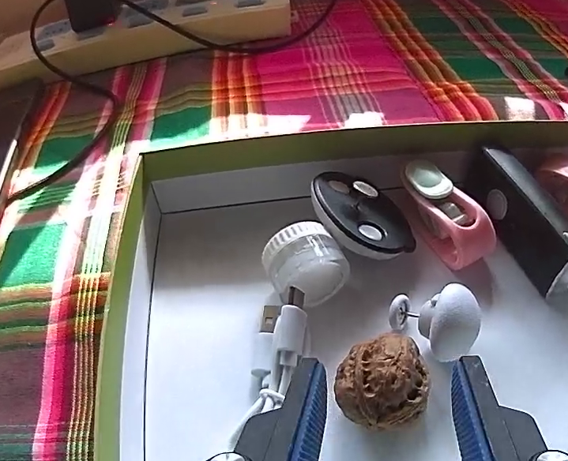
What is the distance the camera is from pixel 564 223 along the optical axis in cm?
16.0

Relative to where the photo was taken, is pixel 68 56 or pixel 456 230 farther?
pixel 68 56

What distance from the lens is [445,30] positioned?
0.351 m

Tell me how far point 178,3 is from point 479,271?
1.018 feet

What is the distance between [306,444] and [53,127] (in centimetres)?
27.9

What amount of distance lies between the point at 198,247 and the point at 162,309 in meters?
0.032

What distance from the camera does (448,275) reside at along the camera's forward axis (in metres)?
0.181

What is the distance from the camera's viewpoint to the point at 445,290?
147mm

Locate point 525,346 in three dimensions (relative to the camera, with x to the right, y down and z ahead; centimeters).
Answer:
(8.6, 4.2, 15.6)

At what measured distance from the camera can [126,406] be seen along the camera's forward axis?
139 mm

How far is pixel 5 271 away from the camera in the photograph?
20.7cm

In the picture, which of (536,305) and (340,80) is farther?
(340,80)

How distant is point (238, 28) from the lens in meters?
0.334

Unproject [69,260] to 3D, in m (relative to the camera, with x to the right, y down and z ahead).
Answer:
(-0.099, 0.013, 0.208)

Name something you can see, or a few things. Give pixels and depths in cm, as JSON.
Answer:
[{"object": "white knob", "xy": [451, 316], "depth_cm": 14.3}, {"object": "white USB lamp", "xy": [305, 260], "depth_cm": 16.2}, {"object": "black round disc", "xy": [360, 213], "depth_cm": 18.2}, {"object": "brown walnut", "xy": [384, 380], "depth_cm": 12.6}, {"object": "black torch-like bar", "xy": [534, 225], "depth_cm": 16.6}, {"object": "shallow white box", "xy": [198, 185], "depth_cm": 20.7}]

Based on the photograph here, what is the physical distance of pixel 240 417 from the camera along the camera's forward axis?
15.1 centimetres

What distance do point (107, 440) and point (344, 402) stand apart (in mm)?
69

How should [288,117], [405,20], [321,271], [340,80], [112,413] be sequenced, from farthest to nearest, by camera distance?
[405,20]
[340,80]
[288,117]
[321,271]
[112,413]
